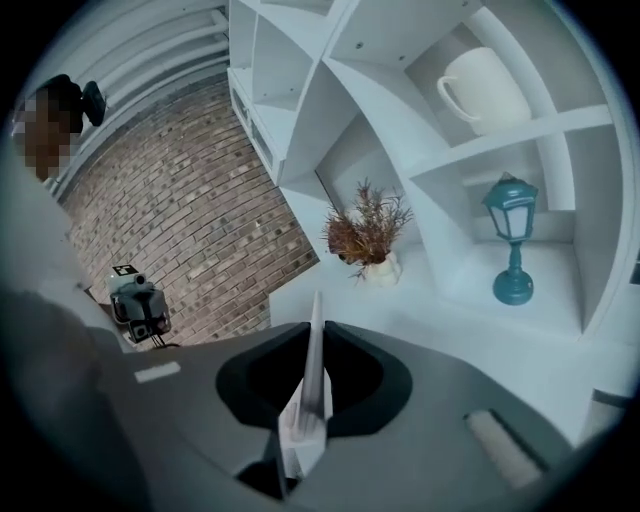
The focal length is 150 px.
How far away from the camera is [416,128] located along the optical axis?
0.673 feet

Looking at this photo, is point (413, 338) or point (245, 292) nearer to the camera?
point (413, 338)

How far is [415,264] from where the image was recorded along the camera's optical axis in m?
0.40

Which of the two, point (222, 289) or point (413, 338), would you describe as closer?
point (413, 338)

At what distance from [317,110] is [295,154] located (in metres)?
0.24

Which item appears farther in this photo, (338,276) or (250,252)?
(250,252)

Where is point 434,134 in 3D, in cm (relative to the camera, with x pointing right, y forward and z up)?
(23.7, 22.4, 24.4)

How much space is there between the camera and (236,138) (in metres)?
0.81

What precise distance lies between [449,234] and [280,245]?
0.89 metres

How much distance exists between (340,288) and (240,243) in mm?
695

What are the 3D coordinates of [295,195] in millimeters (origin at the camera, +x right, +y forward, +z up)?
(-146, 840, 324)

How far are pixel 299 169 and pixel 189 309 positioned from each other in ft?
3.60

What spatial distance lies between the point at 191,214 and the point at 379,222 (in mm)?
1037

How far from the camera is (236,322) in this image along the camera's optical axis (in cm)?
88.1

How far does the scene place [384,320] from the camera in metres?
0.29

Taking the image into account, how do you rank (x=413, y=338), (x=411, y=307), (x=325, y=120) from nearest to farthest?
1. (x=413, y=338)
2. (x=411, y=307)
3. (x=325, y=120)

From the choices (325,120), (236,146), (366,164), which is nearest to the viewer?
(325,120)

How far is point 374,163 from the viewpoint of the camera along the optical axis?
530 millimetres

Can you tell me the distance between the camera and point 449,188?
9.27 inches

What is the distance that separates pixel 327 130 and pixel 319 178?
0.42 metres

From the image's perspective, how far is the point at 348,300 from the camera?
435mm

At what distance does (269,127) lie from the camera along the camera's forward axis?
502 millimetres

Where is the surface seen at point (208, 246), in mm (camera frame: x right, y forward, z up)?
(-690, 807, 30)
